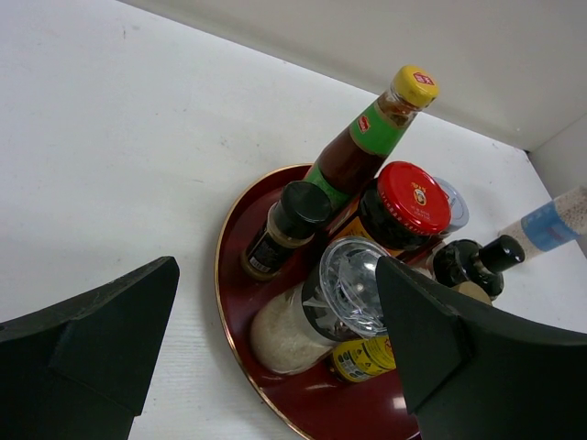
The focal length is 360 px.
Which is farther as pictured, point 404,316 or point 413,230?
point 413,230

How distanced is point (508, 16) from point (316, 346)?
1.935ft

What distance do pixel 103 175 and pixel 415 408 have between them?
1.046 feet

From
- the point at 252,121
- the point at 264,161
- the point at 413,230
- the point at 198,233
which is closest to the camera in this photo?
the point at 413,230

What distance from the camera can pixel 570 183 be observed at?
740 millimetres

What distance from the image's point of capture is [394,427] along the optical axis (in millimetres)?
315

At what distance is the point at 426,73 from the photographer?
0.260m

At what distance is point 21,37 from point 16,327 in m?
0.424

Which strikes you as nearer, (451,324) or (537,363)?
(537,363)

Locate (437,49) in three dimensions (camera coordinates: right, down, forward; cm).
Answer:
(24.6, -28.7, 58.0)

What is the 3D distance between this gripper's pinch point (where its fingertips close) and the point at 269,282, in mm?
191

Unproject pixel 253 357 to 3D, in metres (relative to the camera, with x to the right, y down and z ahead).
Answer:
(-0.027, 0.109, 0.292)

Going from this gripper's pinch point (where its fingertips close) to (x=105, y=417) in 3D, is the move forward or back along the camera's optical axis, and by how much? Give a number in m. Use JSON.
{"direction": "back", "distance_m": 0.057}

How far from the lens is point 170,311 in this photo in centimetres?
14.1

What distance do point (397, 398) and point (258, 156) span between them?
11.53 inches

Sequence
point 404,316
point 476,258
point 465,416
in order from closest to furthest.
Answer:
point 465,416 < point 404,316 < point 476,258

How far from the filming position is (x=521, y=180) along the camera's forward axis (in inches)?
27.18

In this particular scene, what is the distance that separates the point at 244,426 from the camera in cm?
26.9

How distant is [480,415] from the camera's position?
0.233 ft

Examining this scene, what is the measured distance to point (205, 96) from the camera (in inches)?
17.22

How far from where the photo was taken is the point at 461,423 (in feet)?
0.256

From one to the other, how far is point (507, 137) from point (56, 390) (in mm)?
897

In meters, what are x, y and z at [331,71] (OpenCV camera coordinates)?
(0.075, -0.256, 0.594)

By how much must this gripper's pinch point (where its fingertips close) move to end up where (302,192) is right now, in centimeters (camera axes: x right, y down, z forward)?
(1.6, -4.1, 11.6)

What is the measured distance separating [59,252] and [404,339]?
10.63 inches

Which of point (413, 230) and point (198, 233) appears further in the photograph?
point (198, 233)

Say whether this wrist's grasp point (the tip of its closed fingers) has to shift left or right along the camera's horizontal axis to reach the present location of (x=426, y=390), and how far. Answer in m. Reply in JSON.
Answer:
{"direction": "right", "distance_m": 0.042}
